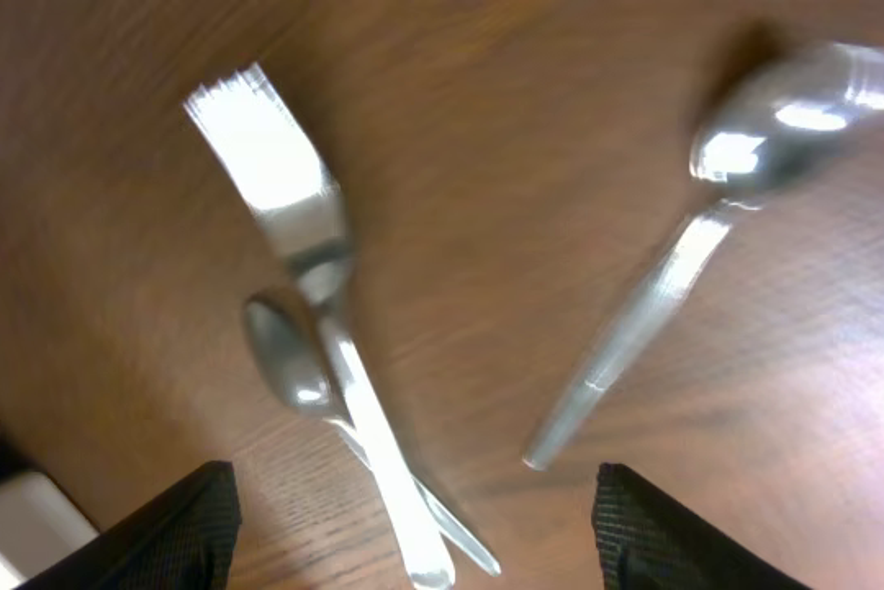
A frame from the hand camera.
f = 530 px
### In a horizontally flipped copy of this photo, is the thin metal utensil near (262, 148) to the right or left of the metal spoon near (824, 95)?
Right.

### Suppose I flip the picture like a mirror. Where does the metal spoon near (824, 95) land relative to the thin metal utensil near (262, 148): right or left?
Left.

